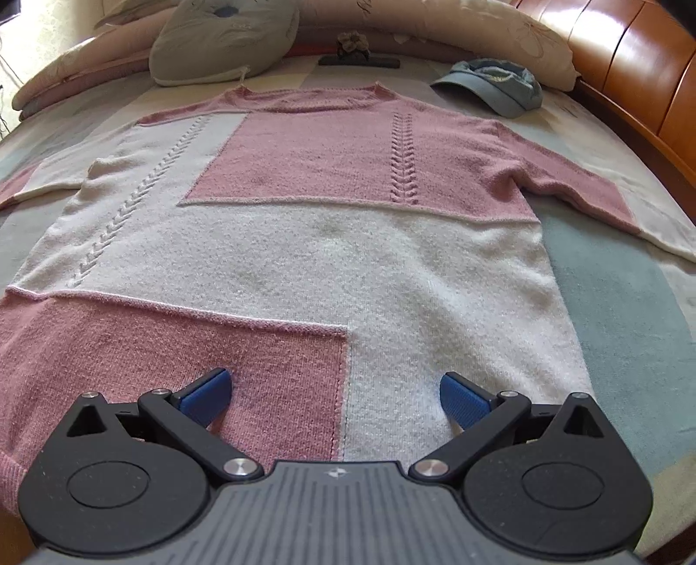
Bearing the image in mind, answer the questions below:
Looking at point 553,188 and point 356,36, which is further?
point 356,36

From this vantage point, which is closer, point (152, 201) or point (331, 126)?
point (152, 201)

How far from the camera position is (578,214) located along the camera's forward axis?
24.0 centimetres

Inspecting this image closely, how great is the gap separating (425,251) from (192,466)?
0.590 ft

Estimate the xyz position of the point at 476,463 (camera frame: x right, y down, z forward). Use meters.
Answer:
(0.029, 0.034, 0.056)

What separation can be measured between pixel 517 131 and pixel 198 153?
0.413 m

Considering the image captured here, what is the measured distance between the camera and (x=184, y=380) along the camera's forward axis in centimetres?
14.5

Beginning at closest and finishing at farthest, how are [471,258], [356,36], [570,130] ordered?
[471,258]
[570,130]
[356,36]

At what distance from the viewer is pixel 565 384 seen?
0.140 meters

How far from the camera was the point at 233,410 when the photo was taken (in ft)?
0.447

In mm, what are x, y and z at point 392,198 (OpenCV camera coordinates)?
(41, -72, 226)

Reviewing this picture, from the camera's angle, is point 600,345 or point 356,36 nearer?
point 600,345

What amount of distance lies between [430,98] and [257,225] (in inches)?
14.49

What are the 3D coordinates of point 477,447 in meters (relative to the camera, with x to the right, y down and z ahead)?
(0.032, 0.034, 0.063)

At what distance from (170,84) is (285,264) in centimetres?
55.8

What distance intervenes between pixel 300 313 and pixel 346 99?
0.330 meters

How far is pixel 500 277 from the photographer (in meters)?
0.188

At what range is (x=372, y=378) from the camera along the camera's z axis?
0.148 metres

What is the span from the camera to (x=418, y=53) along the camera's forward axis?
0.601 meters

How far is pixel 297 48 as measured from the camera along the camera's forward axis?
572 mm

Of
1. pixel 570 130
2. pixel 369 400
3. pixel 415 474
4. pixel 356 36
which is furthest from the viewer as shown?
pixel 356 36

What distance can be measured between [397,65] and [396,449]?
63.8 cm

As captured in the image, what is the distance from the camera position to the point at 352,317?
0.550ft
